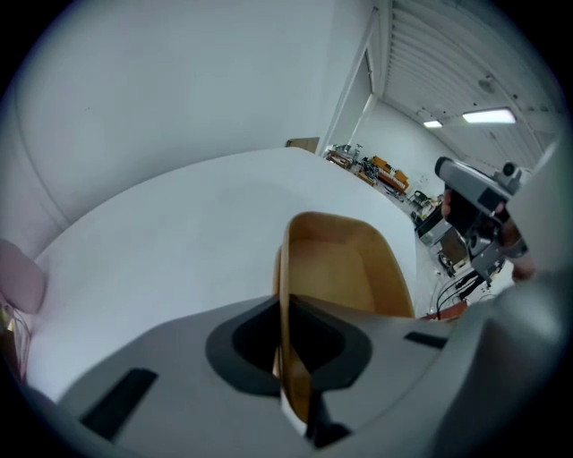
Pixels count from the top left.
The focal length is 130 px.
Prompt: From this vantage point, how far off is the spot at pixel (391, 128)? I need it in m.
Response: Its depth is about 3.081 m.

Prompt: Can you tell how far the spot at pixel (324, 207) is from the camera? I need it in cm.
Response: It's about 31.7 cm away.

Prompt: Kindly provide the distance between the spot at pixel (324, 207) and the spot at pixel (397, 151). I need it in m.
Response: Around 5.440 m.

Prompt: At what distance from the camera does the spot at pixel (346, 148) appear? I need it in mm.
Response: Looks like 3648 mm.

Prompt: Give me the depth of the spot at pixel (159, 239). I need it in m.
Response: Depth: 0.168 m.

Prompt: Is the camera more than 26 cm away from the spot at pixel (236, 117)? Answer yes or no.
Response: yes

